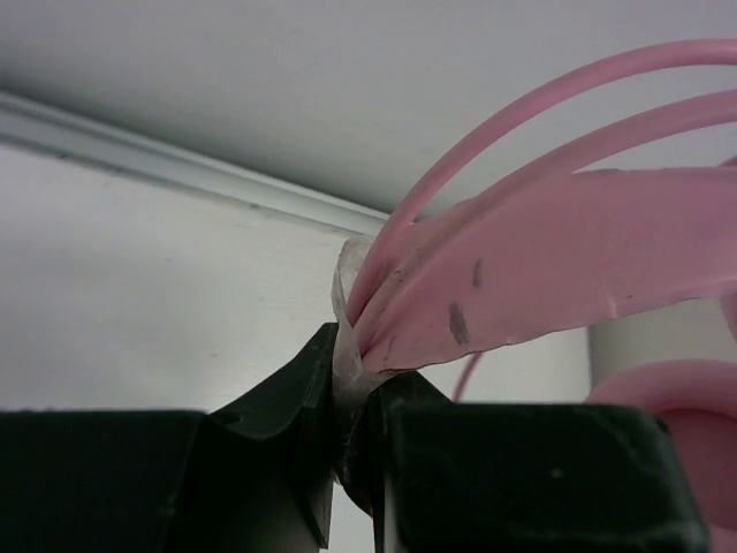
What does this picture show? It shows dark gripper jaws holding a pink item with a flat piece and curved strands, close to the camera, with pale surfaces behind.
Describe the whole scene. Two dark gripper jaws at the bottom are pinching the end of a pink item, along with some clear, film-like material. The item has a flat part with dark smudges and rounded strands that curve off to the right. Behind it are plain whitish and grey surfaces, with a pale ridge running across the upper left.
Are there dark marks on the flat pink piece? Yes, there are a few dark smudges on it.
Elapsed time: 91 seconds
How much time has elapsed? 91 seconds have elapsed.
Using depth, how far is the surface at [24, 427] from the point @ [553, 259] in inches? 3.6
